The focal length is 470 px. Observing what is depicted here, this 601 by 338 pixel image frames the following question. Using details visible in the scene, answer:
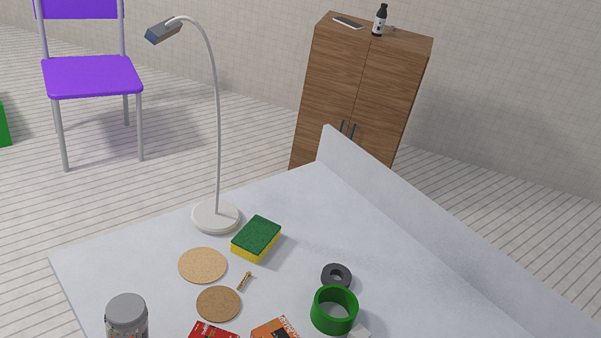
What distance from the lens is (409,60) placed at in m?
2.046

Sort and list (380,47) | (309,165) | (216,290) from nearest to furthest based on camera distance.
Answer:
(216,290) → (309,165) → (380,47)

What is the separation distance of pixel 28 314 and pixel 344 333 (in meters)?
1.412

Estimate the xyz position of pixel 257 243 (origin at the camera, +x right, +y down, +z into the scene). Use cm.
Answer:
(-9.7, 16.9, 104.9)

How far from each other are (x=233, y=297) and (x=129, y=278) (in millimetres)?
217

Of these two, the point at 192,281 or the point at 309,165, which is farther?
the point at 309,165

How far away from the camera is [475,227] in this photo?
263.8 cm

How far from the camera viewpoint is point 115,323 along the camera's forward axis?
735 millimetres

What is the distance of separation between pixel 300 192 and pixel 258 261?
0.287 meters

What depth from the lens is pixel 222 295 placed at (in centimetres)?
95.8

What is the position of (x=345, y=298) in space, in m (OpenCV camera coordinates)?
(0.094, 0.272, 0.976)

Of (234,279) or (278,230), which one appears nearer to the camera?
(234,279)

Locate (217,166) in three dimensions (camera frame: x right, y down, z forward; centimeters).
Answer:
(-18.6, -0.5, 104.4)

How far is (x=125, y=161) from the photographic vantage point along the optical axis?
258.7 centimetres

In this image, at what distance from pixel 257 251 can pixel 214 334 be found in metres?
0.292

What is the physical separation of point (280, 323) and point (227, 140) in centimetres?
217.4

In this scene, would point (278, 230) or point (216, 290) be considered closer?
point (216, 290)

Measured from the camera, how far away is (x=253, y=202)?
121.3cm

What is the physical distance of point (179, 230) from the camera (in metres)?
1.089

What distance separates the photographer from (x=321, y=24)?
2.129 metres

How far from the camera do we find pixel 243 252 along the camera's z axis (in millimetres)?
1042

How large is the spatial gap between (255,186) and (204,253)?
28.1 cm

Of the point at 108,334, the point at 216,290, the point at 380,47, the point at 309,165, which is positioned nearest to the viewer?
the point at 108,334
